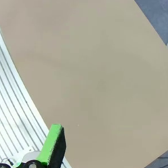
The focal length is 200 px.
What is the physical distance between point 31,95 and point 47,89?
6.2cm

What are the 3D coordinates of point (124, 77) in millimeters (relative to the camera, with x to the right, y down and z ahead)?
(160, -25, 794)

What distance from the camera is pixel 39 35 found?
819 mm

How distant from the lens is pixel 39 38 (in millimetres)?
816

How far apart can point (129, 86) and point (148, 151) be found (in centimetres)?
26.9

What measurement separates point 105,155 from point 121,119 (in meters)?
0.150

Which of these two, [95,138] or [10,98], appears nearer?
[95,138]

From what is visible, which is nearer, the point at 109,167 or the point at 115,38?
the point at 109,167

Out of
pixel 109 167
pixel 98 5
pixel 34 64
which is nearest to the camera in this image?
pixel 109 167

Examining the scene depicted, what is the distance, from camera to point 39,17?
836 millimetres

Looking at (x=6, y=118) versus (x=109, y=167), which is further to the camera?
(x=6, y=118)

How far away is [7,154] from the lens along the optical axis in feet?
2.764

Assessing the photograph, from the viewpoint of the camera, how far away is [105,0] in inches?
34.22

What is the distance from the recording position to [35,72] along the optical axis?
2.576ft

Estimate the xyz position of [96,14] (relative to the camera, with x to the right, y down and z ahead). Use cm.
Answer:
(5.0, -30.1, 85.0)

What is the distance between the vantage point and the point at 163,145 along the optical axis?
740mm

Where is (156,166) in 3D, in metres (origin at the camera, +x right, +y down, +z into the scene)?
(0.590, 0.703, 1.558)

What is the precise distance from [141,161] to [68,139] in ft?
0.945

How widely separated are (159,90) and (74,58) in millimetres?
363

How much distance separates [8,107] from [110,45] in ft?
1.747

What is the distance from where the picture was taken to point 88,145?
73.3 cm

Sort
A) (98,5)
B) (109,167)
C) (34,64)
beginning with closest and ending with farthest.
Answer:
(109,167) < (34,64) < (98,5)

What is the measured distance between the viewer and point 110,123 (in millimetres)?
753
